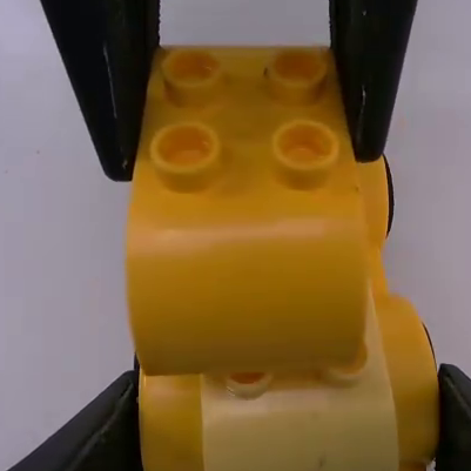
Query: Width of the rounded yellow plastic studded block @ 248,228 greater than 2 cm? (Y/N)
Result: Y
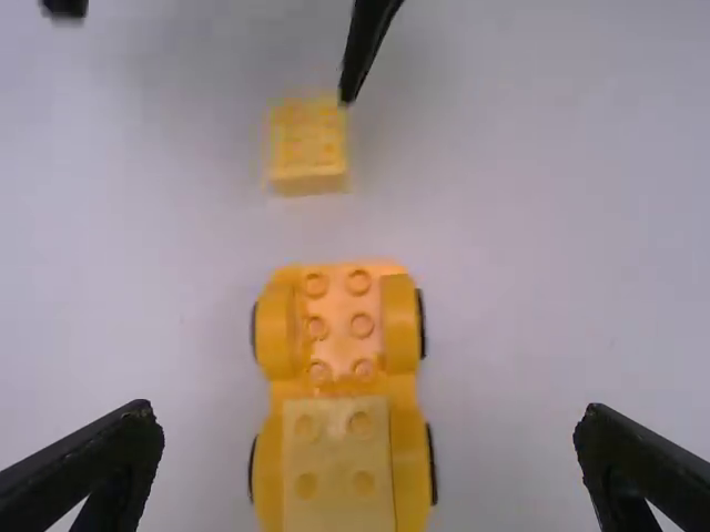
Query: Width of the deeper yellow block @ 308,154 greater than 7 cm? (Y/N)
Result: N
